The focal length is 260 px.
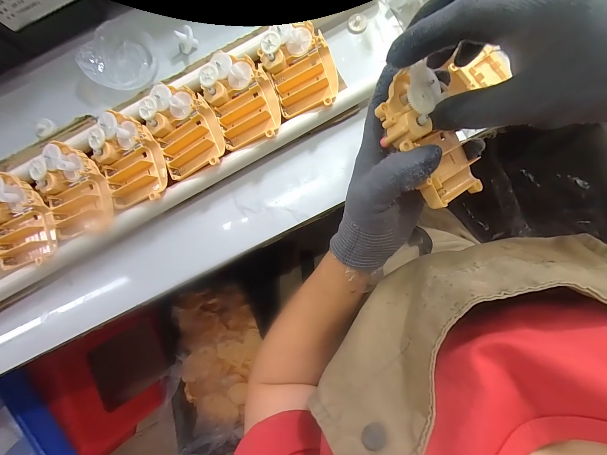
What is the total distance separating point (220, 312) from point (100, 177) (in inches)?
27.34

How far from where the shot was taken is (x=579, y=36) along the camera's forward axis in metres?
0.124

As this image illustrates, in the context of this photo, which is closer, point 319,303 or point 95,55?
point 319,303

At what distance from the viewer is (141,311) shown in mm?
813

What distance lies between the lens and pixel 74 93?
1.072ft

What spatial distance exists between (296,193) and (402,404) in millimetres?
217

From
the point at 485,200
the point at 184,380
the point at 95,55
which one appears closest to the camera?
the point at 95,55

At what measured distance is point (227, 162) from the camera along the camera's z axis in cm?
27.9

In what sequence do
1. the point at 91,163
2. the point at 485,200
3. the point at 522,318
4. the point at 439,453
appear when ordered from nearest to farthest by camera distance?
the point at 439,453
the point at 522,318
the point at 91,163
the point at 485,200

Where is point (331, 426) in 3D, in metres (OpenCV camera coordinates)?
(0.017, 0.124, 0.161)

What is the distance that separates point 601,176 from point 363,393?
1.588ft

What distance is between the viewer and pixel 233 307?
90.0cm

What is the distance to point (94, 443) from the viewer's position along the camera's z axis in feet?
2.066

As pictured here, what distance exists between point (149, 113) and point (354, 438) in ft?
1.069

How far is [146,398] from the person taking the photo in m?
0.783

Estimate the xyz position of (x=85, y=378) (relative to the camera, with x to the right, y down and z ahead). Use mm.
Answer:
(-537, 371, 635)

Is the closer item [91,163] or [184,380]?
[91,163]

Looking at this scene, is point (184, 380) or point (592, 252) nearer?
point (592, 252)

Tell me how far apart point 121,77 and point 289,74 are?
21.1cm

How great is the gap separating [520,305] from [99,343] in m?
0.896

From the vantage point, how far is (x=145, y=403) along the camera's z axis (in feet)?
2.559

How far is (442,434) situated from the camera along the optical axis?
0.453ft

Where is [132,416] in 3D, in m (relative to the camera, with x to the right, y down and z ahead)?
(-0.489, 0.539, 0.738)
